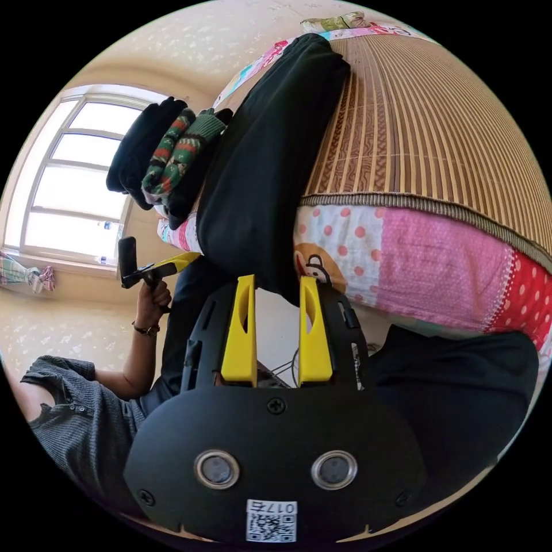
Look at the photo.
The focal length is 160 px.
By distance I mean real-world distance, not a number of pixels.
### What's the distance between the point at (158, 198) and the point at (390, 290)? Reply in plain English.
roughly 0.539 m

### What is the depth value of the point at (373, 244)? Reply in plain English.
0.112 m.

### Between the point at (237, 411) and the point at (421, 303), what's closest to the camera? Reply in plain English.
the point at (237, 411)

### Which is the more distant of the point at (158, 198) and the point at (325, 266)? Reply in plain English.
The point at (158, 198) is deeper.

